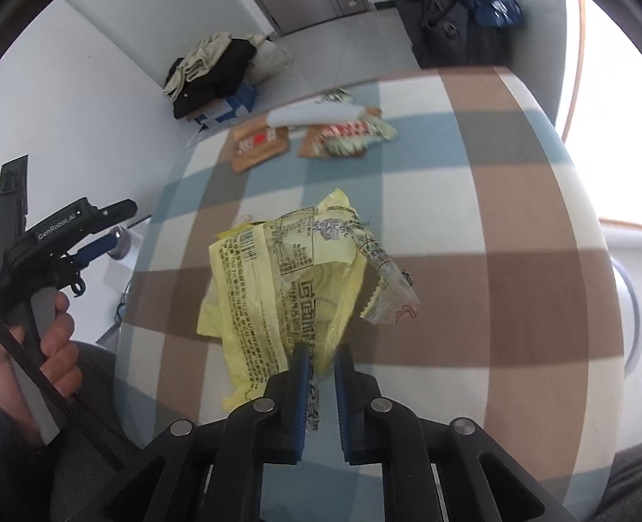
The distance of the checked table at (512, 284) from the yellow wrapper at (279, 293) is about 12.3 centimetres.
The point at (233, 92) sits 100.9 centimetres from the camera.
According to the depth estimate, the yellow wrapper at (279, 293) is 12.4 centimetres from the camera.
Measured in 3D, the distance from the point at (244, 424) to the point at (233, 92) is 130.3 centimetres.
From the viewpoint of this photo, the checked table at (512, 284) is 12.0 centimetres away.
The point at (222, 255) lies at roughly 13.7 centimetres from the camera.
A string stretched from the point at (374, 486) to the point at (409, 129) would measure 24.5 centimetres.
